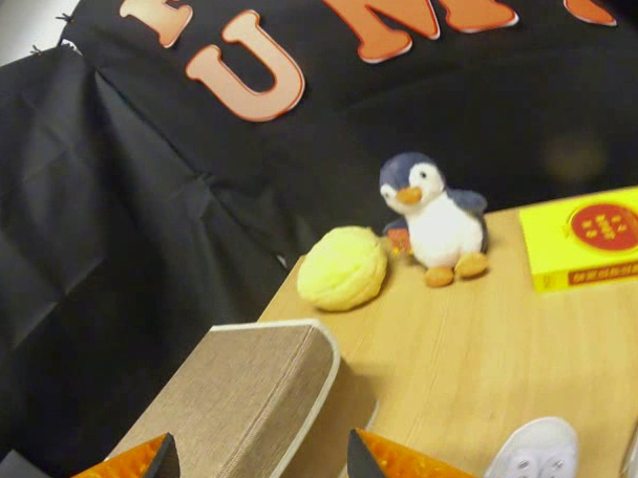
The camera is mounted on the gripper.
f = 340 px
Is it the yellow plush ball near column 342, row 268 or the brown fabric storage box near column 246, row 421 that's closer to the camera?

The brown fabric storage box

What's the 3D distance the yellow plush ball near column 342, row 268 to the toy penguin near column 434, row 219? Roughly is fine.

~178 mm

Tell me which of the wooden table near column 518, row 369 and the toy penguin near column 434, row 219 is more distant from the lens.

The toy penguin

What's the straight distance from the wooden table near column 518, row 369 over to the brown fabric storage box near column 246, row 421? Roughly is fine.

~312 mm

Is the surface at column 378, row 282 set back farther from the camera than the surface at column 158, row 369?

Nope

